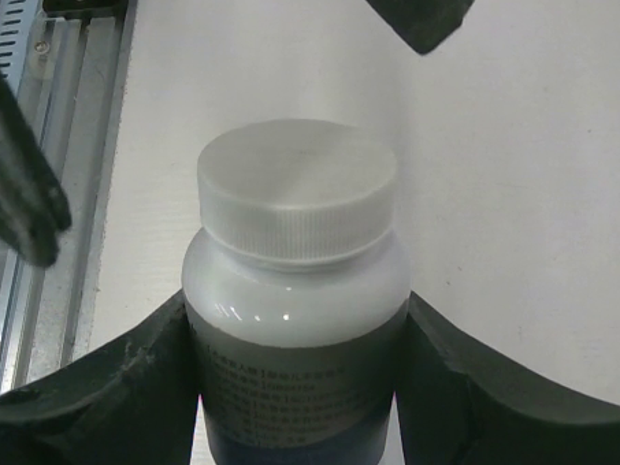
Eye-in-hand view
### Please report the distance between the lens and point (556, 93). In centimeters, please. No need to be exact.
36 centimeters.

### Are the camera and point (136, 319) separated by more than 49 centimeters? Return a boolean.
False

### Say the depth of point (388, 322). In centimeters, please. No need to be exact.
11 centimeters.

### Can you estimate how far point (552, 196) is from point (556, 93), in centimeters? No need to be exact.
8 centimeters.

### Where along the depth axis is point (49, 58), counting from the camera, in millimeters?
424 millimeters.

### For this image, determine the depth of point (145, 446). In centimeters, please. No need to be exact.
9 centimeters.

